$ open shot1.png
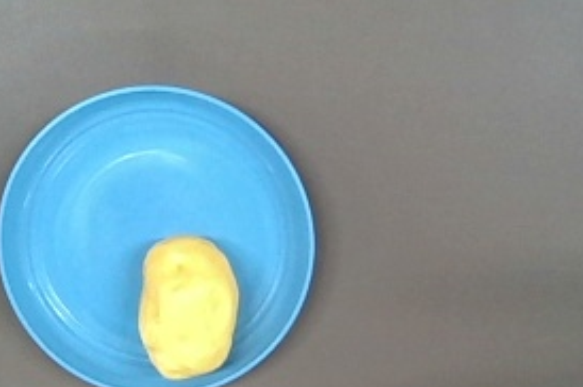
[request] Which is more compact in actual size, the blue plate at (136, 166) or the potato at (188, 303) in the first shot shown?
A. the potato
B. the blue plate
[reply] A. the potato
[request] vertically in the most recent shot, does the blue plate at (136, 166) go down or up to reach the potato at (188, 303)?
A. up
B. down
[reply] B. down
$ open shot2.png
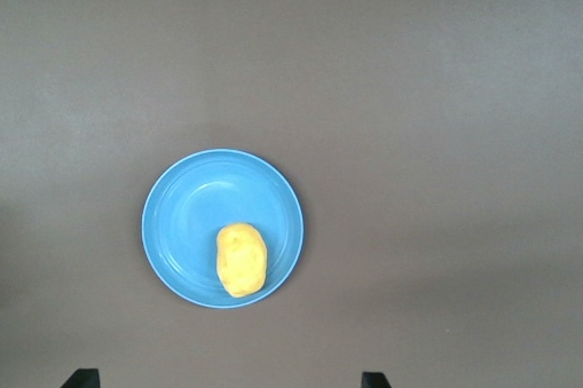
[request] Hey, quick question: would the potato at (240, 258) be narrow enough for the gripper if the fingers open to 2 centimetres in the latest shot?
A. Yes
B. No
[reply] B. No
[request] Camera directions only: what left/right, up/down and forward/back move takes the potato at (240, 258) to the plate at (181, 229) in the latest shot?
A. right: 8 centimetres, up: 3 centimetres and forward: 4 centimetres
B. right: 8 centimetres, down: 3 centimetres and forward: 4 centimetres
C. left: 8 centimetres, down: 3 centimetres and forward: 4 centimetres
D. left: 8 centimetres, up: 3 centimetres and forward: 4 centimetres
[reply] D. left: 8 centimetres, up: 3 centimetres and forward: 4 centimetres
